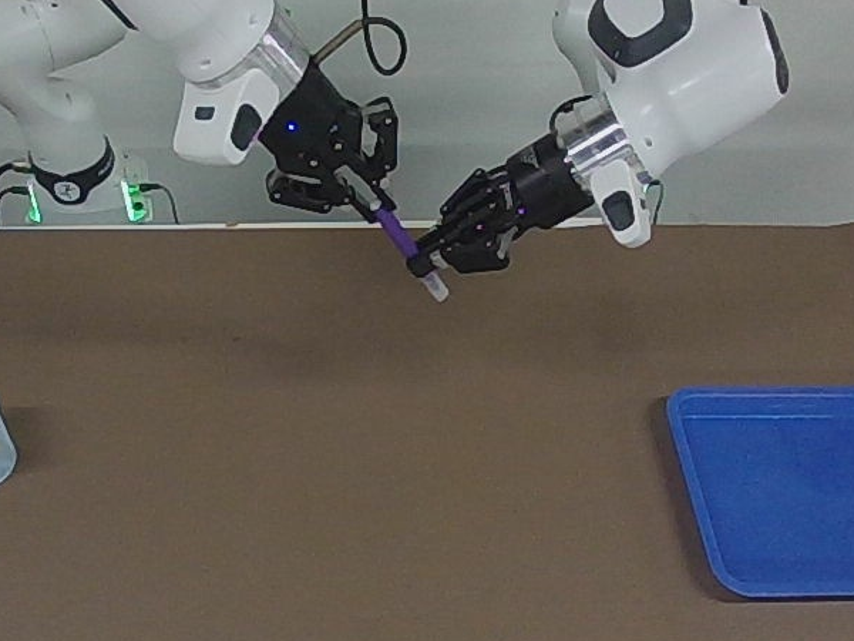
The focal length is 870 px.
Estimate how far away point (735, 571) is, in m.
0.93
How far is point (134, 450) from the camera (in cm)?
102.2
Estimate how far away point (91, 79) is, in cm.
174.4
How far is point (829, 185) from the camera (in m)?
2.06
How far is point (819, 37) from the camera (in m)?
1.75
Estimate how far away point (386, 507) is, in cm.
98.8
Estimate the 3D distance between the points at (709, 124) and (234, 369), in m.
0.62
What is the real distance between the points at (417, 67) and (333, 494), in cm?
109.4
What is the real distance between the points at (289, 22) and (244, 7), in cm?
4.9
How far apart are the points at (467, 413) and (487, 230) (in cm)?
33.1
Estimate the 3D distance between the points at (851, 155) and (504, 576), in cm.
162.0
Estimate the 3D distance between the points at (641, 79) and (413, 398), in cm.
47.4
